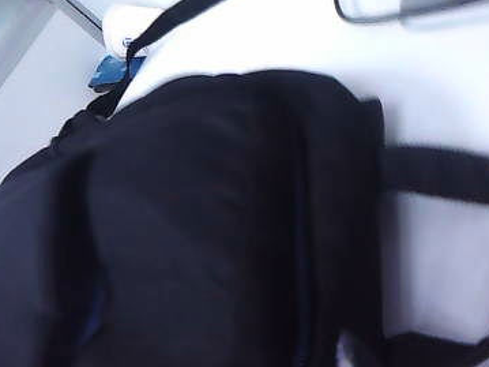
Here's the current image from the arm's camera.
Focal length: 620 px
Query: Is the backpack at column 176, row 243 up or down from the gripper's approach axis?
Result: Shift down.
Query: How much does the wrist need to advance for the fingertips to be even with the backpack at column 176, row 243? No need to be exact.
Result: 17 cm or so.
